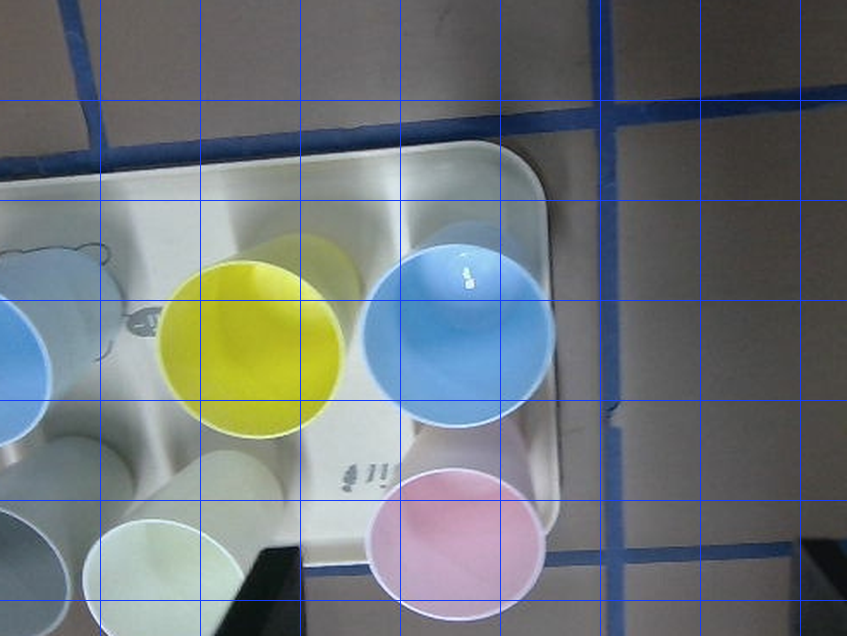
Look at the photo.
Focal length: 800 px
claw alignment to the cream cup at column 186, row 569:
150 mm left; 103 mm down
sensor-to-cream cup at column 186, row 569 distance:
368 mm
